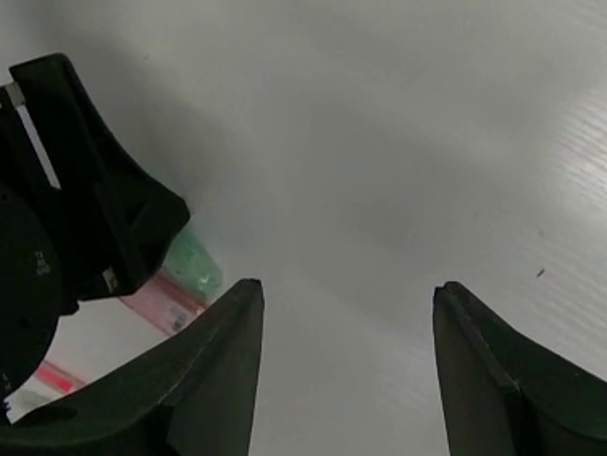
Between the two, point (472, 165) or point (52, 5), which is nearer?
point (472, 165)

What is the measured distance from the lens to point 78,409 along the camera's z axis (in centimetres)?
7.8

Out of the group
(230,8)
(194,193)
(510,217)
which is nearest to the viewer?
(510,217)

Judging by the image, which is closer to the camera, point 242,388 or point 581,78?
point 242,388

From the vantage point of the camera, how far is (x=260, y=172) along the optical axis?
0.333m

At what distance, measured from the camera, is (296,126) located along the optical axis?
322 millimetres

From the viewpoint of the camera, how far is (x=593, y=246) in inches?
11.14

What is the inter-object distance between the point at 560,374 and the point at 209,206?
275 mm

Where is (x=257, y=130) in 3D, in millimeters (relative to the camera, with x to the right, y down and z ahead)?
(-23, -51, 330)

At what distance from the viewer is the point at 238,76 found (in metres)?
0.329

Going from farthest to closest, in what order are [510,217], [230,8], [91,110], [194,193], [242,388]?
[194,193], [230,8], [510,217], [91,110], [242,388]

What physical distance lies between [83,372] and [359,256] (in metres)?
0.188

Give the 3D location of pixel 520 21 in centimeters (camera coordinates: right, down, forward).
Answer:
(9.9, -9.4, 27.8)

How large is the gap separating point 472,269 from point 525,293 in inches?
1.08

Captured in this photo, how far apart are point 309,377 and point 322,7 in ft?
0.626

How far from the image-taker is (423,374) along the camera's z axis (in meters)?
0.321

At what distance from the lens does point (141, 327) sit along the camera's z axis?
1.225 ft

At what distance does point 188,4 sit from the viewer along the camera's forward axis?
13.05 inches

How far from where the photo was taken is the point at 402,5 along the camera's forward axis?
29.4 cm

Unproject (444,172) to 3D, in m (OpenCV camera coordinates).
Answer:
(0.068, -0.027, 0.301)

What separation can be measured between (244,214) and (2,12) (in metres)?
0.185

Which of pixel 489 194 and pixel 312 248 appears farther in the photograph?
pixel 312 248

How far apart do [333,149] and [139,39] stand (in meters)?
0.123
